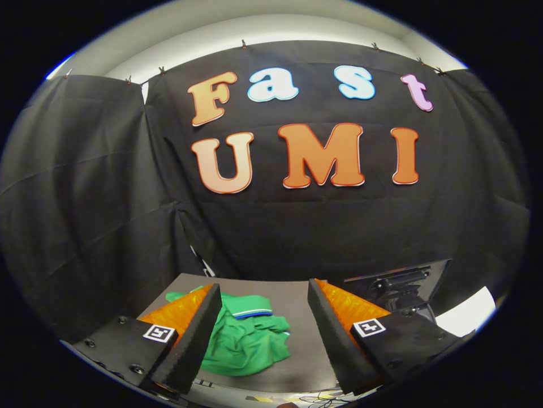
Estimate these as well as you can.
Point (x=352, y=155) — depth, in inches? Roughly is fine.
about 30 inches
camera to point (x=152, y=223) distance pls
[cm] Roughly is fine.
about 83 centimetres
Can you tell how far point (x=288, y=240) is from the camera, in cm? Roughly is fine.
about 96 centimetres
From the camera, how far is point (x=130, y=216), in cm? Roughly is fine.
about 72 centimetres
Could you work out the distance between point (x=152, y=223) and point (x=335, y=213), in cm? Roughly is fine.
about 94 centimetres
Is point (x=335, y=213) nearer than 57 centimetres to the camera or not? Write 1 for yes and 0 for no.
0
